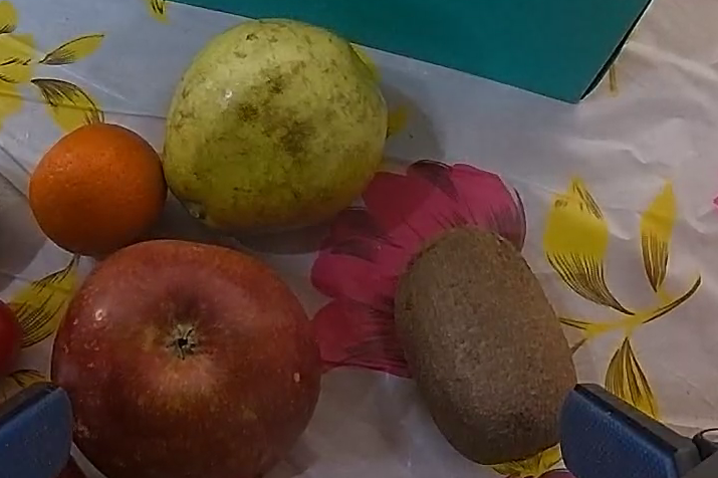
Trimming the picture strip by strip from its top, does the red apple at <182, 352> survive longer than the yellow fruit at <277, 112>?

Yes.

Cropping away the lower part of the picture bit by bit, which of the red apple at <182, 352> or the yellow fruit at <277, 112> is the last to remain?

The yellow fruit.

